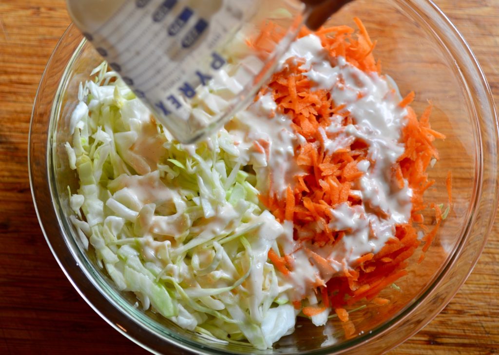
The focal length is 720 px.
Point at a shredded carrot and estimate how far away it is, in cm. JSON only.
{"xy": [345, 174], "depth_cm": 41.1}
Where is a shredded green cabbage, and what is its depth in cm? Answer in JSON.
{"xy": [174, 218], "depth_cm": 39.5}
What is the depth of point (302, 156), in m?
0.410
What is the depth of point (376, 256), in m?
0.411
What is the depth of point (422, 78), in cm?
44.3
